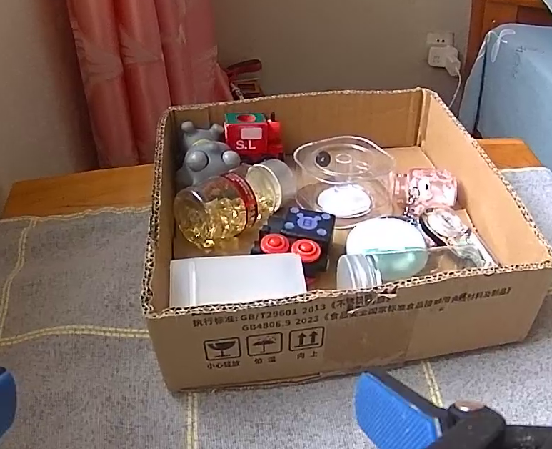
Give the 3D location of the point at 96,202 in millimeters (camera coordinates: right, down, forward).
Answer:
(-163, -21, 468)

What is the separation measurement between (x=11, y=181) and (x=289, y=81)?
3.493 ft

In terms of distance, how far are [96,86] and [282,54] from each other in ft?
2.625

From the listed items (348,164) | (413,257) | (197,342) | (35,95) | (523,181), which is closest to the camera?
(197,342)

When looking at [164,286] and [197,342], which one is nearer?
[197,342]

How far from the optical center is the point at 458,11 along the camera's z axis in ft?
4.502

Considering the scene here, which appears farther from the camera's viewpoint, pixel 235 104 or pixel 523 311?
pixel 235 104

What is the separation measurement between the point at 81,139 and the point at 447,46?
1.090 m

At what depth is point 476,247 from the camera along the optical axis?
0.375 meters

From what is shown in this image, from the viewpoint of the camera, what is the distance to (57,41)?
2.237 feet

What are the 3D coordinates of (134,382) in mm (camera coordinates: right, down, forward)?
(-88, 101, 320)

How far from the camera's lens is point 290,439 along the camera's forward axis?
11.62 inches

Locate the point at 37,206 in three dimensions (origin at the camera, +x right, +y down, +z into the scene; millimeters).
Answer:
(-224, -18, 468)

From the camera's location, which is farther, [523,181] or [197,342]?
[523,181]

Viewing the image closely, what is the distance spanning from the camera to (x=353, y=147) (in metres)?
0.460

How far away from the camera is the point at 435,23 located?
1395 millimetres

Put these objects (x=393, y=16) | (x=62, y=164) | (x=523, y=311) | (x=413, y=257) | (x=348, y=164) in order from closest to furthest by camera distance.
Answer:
(x=523, y=311) → (x=413, y=257) → (x=348, y=164) → (x=62, y=164) → (x=393, y=16)

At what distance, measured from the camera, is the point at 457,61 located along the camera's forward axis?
139.0cm

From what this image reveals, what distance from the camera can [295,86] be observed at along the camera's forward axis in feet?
4.853

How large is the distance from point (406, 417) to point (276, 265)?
0.221m

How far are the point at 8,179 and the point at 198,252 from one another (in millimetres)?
263

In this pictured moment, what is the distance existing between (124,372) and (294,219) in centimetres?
15.6

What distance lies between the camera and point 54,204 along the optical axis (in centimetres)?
46.9
